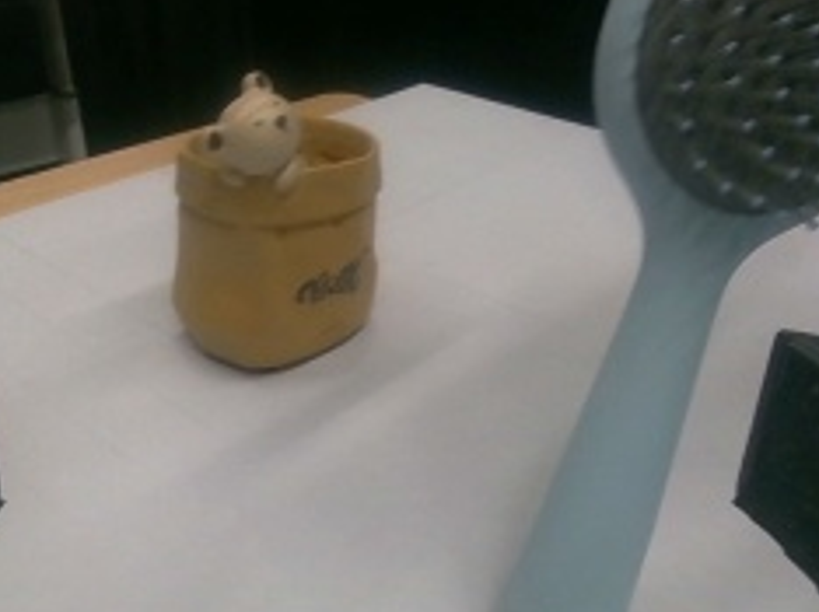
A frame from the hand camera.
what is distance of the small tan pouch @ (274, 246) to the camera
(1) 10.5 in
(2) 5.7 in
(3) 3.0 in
1
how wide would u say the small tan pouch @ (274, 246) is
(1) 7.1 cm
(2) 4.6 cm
1
